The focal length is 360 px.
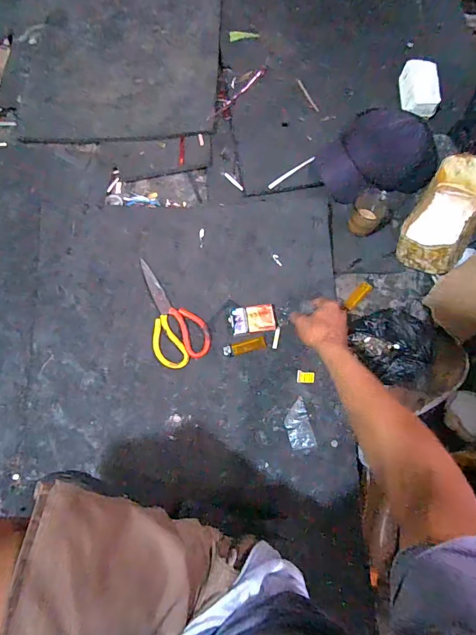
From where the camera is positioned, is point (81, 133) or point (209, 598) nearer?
point (209, 598)

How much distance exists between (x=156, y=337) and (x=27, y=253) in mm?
318

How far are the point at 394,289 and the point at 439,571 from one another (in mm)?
561

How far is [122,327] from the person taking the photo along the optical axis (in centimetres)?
72.3

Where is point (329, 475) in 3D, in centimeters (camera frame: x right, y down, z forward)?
(15.8, 27.0, 61.6)

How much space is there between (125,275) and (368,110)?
0.629 meters

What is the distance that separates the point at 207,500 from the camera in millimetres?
642

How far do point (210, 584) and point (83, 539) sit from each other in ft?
0.483

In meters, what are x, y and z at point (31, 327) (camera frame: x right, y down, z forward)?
(-0.406, 0.020, 0.707)

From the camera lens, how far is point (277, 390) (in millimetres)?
687

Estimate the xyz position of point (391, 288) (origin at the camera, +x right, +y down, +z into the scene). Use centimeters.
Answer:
(30.2, -5.6, 70.8)

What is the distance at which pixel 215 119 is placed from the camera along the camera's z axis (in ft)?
2.608

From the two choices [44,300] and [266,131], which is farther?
[266,131]

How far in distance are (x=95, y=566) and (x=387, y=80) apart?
100.1 centimetres

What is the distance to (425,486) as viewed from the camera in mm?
325

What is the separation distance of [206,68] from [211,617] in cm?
98.0

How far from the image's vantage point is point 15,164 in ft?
2.559

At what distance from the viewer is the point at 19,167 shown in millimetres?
777

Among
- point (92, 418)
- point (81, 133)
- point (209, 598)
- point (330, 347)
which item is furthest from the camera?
point (81, 133)

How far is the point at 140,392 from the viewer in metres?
0.700

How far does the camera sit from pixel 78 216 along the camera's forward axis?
0.745m

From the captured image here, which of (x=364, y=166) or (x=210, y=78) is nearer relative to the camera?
(x=364, y=166)

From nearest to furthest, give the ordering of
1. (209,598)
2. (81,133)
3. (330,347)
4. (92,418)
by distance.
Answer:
(209,598), (330,347), (92,418), (81,133)
